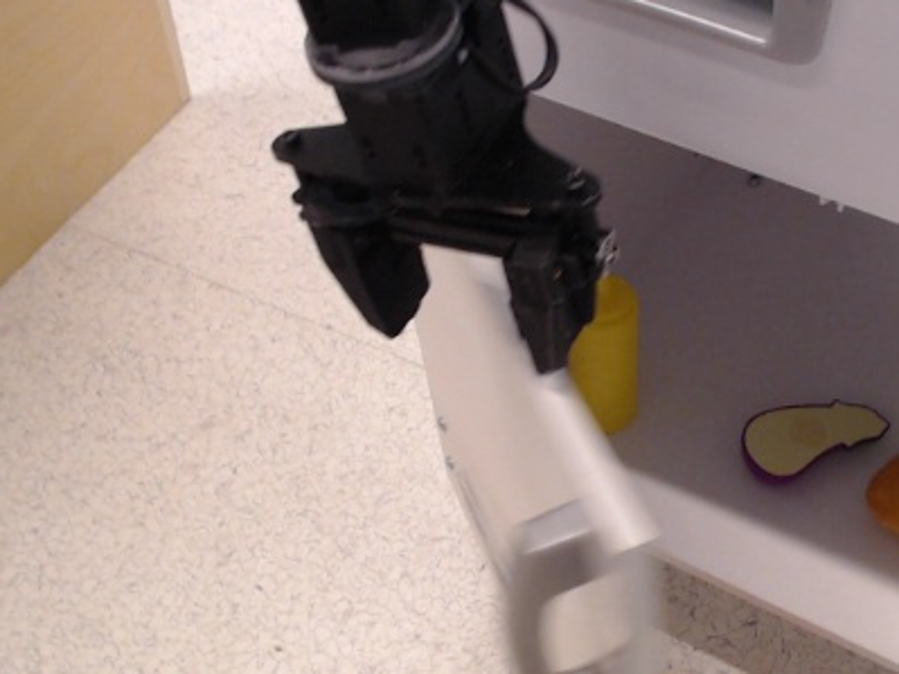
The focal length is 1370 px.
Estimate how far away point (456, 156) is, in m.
0.363
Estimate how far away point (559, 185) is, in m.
0.362
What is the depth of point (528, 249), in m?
0.368
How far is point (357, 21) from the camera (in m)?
0.331
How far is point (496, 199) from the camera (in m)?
0.362
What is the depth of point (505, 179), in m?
0.367
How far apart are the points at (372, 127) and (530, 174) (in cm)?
4.3
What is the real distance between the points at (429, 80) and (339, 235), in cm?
7.0
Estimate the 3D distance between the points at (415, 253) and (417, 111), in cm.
9.3
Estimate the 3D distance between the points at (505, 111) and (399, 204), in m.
0.040
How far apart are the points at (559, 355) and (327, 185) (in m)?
0.083
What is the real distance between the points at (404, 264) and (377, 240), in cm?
1.9
